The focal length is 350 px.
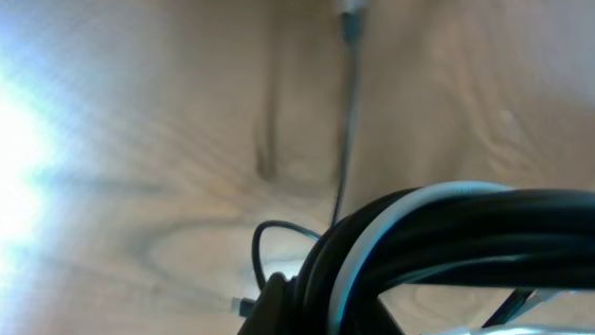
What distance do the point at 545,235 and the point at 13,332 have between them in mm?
278

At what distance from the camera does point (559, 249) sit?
8.1cm

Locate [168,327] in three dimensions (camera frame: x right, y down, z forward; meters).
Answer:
(-0.104, 0.129, 0.280)

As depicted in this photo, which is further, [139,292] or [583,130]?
[583,130]

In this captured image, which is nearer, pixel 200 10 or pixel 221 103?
pixel 200 10

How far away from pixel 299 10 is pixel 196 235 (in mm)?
163

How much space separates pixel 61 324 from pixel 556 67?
1.738 feet

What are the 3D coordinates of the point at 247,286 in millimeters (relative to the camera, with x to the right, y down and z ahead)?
(-44, 105, 304)

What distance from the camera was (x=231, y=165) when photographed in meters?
0.228

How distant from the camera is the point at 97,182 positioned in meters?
0.189

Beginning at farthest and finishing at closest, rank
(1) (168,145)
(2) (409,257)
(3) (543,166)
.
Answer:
(3) (543,166) → (1) (168,145) → (2) (409,257)

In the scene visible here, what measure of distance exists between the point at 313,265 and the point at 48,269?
196 millimetres

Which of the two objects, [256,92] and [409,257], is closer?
[409,257]

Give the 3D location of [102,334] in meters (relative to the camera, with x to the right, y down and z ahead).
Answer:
(-0.140, 0.119, 0.247)

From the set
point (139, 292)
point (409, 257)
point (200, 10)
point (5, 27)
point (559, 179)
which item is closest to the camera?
point (409, 257)

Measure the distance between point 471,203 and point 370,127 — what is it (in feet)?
0.650

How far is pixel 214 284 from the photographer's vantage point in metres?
0.280

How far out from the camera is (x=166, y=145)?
198 millimetres

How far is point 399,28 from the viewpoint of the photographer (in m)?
0.237

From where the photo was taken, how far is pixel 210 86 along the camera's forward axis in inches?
7.57

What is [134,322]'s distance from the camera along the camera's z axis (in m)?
0.258

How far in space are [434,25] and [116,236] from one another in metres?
0.263

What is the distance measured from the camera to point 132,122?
7.14 inches
